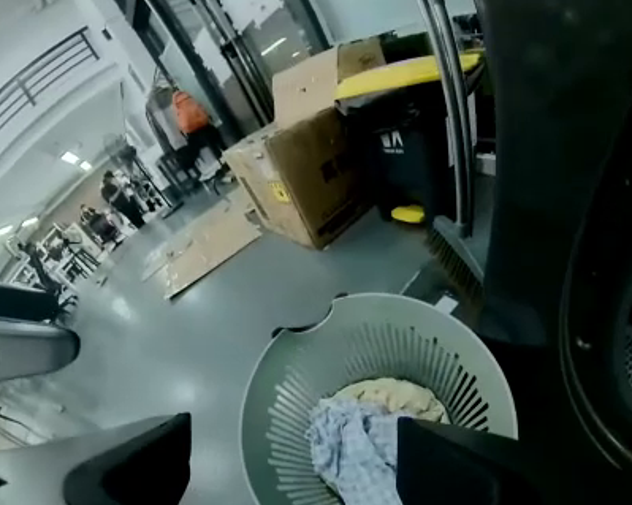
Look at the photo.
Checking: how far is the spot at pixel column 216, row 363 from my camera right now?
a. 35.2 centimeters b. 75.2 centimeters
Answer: b. 75.2 centimeters
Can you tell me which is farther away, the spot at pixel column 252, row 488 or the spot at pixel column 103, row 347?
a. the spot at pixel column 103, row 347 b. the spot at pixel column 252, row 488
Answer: a. the spot at pixel column 103, row 347
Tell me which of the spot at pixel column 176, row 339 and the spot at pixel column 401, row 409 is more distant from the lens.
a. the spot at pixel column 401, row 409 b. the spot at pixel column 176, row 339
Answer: b. the spot at pixel column 176, row 339
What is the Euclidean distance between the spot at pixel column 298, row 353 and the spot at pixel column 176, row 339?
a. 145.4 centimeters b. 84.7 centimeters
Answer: b. 84.7 centimeters
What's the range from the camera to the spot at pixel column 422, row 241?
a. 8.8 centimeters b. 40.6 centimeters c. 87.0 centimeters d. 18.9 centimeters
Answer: c. 87.0 centimeters
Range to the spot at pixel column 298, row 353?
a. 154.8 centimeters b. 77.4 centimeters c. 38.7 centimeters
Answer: c. 38.7 centimeters
